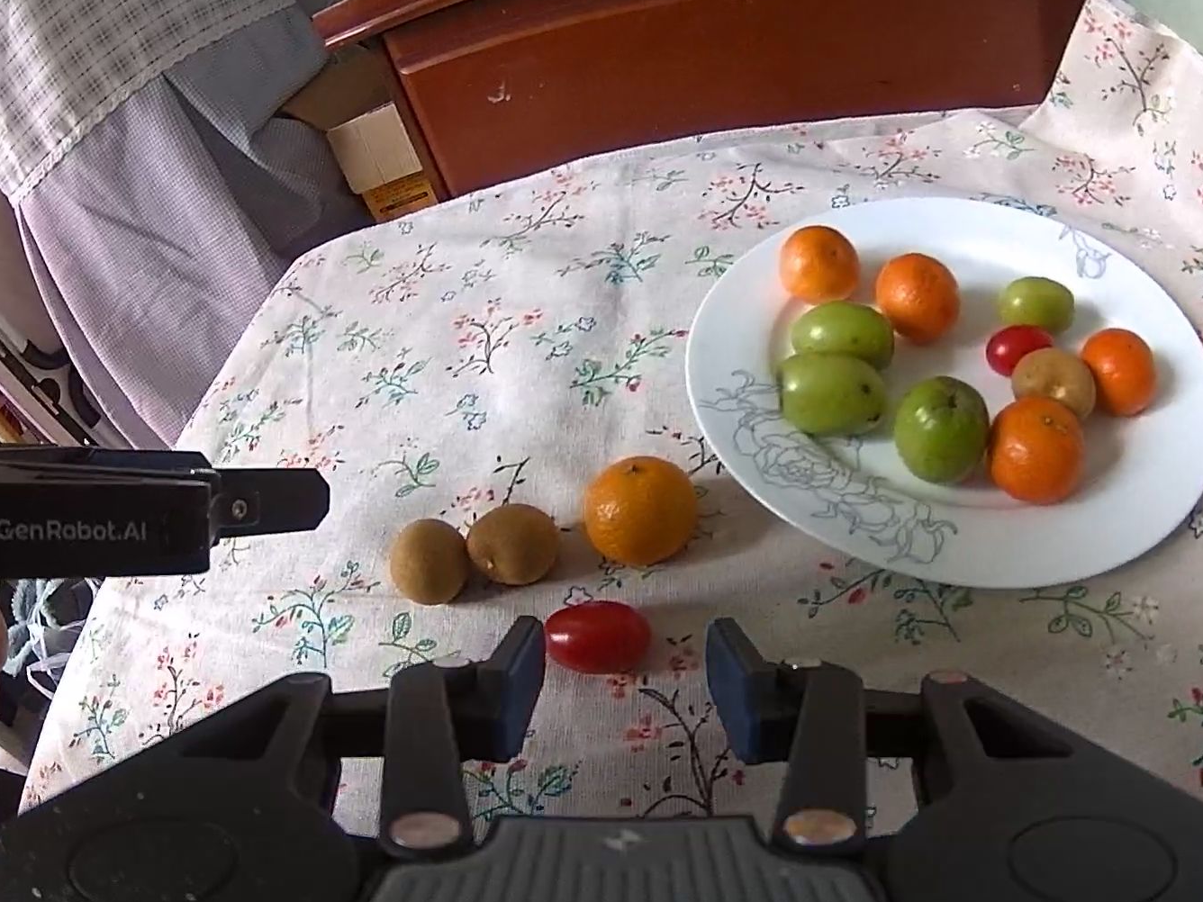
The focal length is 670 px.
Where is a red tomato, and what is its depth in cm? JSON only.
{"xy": [592, 635], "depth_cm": 17.6}
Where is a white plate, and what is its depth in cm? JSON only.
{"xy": [847, 493], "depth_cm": 19.2}
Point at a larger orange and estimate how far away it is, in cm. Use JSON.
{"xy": [918, 294], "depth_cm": 21.6}
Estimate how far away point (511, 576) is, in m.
0.204
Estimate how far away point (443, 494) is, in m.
0.254
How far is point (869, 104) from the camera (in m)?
0.338
